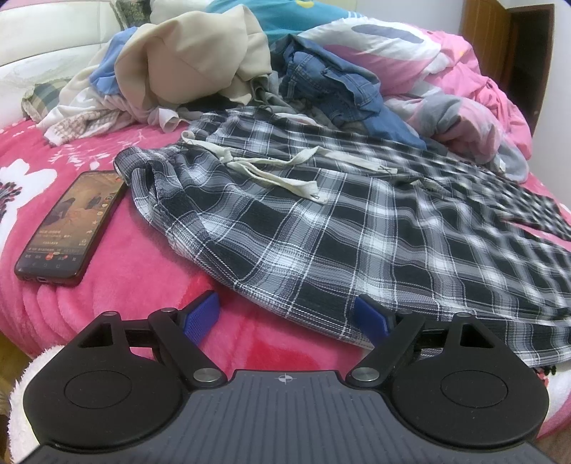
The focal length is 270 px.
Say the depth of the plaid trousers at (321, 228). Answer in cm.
20.7cm or so.
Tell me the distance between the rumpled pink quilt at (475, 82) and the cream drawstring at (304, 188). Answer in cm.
Somewhere around 95.3cm.
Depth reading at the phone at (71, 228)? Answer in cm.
16.8cm from the camera.
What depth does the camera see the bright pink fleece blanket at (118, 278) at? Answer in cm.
Depth: 14.8cm.
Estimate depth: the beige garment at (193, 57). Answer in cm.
Roughly 35.2cm from the viewpoint.
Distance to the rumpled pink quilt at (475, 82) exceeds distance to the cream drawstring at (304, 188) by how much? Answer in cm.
Estimated 43.2cm.
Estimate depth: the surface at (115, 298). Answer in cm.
The surface at (115, 298) sits about 13.7cm away.
